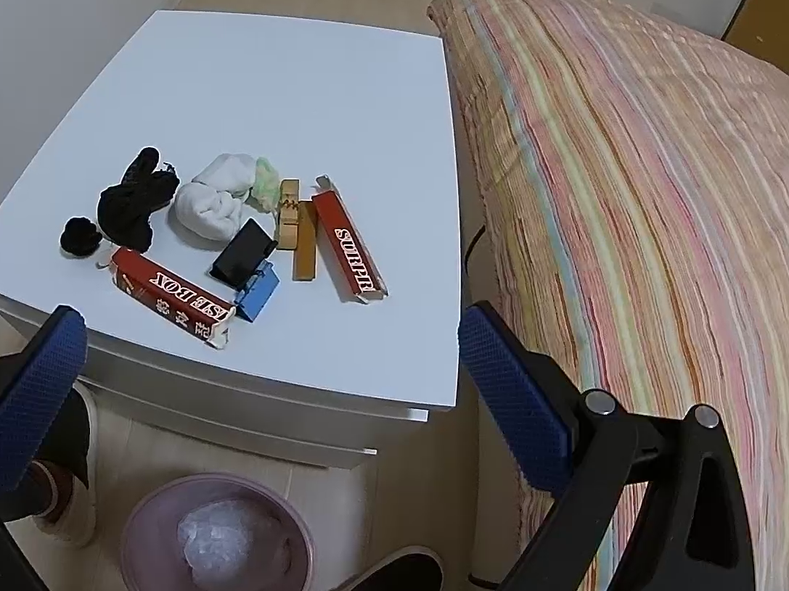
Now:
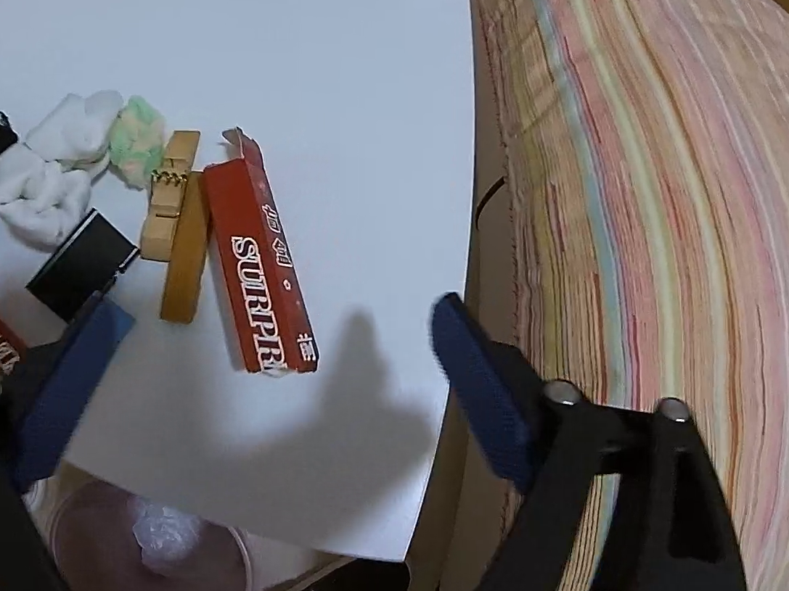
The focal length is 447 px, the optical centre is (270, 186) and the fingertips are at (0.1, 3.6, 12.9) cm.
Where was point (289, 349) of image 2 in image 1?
[375, 281]
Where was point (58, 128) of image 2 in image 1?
[227, 172]
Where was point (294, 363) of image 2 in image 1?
[378, 287]
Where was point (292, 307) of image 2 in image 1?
[370, 263]
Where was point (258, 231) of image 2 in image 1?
[347, 227]
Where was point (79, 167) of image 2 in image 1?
[236, 196]
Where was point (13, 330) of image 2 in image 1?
[205, 289]
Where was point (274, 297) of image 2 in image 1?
[363, 257]
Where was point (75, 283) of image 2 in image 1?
[241, 263]
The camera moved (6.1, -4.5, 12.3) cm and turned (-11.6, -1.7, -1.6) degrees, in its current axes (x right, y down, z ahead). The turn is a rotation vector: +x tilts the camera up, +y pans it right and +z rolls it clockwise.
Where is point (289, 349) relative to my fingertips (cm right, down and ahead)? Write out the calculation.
Same point in image 1: (375, 281)
Lens distortion: small
Without the rotation = (375, 281) rotated by (11.6, 1.7, 1.6) degrees = (385, 192)
Shift in y = 192 - 349 = -157 px
Pixels from centre = 192 - 186 = 6 px
Depth = (focal length * move down - pixels from centre * move ahead) / shift = (447 * (-4.5) - 6 * 12.3) / (-157) = (-2011.5 - 73.8) / (-157) = -2085.3 / (-157) = 13.3 cm
Right of the camera: about 0.6 cm
Down from the camera: about 5.1 cm
Offset = (right, down, depth) - fingertips = (0.6, 5.1, 13.3) - (0.1, 3.6, 12.9) = (0.5, 1.5, 0.4) cm
Is that point where the fingertips would close? maybe
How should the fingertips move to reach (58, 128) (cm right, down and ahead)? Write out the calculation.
Same point in image 1: (227, 172)
Lens distortion: too large to triangulate
Estimated depth: about 15.3 cm
Right of the camera: about -7.9 cm
Down from the camera: about -2.1 cm
Offset = (right, down, depth) - fingertips = (-7.9, -2.1, 15.3) - (0.1, 3.6, 12.9) = (-8.0, -5.7, 2.4) cm
Is that point where the fingertips would close? no
